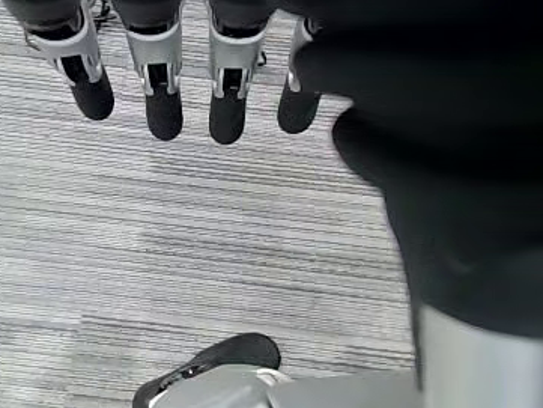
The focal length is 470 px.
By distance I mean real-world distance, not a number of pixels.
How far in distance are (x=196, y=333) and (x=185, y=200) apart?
0.168 meters

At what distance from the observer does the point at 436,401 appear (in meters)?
0.099

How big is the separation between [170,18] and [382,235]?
545mm

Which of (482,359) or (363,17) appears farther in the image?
(482,359)

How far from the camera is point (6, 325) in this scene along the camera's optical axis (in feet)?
1.705

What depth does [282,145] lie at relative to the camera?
0.663m

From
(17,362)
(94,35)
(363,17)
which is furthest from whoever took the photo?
(17,362)

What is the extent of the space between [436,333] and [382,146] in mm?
37

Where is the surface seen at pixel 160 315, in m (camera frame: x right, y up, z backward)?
(-0.135, -0.135, -0.561)

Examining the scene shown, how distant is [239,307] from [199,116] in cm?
26.8

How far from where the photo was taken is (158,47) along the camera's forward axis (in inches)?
6.20

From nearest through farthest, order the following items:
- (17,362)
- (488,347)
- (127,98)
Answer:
(488,347)
(17,362)
(127,98)

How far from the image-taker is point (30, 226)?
1.837 ft

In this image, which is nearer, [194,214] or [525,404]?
[525,404]

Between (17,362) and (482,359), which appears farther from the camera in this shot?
(17,362)

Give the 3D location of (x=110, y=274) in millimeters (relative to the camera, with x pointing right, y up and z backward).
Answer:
(-199, -88, -563)

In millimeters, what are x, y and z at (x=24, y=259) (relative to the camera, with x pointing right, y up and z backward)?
(-303, -69, -546)

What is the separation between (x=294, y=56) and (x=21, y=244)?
1.875ft

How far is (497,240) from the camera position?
0.230 feet

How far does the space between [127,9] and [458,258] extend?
10.0 cm

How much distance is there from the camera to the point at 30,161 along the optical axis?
587 millimetres

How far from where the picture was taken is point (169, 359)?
55.0 centimetres

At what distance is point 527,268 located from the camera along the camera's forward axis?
0.233ft
